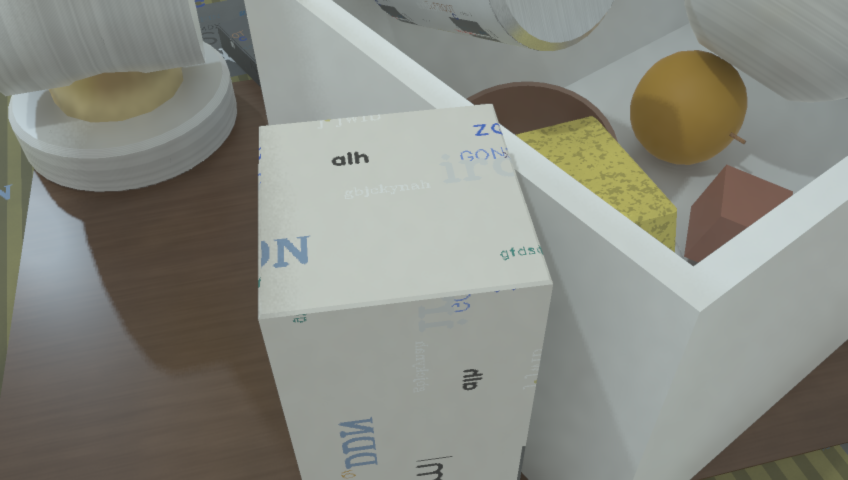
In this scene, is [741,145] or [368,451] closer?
[368,451]

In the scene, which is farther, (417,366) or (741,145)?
(741,145)

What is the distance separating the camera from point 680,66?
457 mm

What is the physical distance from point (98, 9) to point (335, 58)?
18.3 centimetres

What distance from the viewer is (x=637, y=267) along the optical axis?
220mm

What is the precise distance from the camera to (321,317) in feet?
0.598

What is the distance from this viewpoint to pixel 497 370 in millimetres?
209

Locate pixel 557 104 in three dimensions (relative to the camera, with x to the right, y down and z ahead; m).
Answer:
(0.072, -0.074, 0.422)

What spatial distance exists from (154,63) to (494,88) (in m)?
0.205

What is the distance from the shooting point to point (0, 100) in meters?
0.562

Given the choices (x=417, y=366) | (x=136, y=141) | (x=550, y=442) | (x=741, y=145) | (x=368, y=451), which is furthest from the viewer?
(x=741, y=145)

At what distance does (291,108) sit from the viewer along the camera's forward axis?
0.382 meters

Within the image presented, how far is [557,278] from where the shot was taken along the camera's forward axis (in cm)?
25.7

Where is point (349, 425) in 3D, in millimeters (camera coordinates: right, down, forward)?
(-21, 52, 219)

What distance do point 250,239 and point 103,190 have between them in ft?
0.344

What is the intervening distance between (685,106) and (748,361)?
0.684ft

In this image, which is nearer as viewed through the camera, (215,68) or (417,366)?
(417,366)

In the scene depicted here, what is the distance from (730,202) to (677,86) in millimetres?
84

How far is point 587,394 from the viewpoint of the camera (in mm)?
276

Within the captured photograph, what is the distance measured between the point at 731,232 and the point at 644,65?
21.1 cm

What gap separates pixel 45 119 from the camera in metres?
0.487

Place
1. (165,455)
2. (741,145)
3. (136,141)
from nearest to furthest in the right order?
(165,455) < (136,141) < (741,145)

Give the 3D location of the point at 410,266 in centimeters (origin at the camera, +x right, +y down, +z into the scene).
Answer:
(-0.3, 0.6, 18.9)
